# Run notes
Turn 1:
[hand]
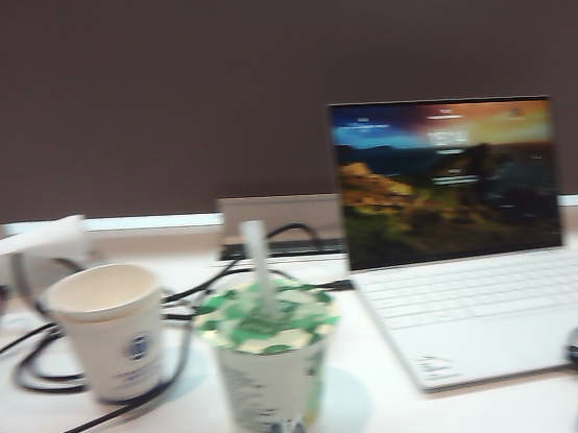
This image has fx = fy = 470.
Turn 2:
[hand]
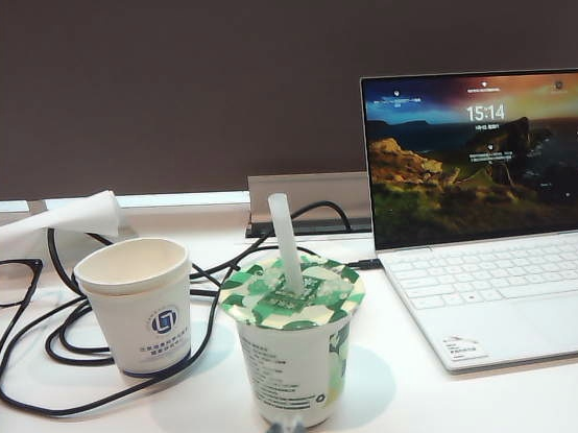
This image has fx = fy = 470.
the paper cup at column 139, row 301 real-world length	10.1 cm
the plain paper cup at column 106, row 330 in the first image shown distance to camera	31.5 cm
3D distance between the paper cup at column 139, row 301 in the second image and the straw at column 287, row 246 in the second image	11.6 cm
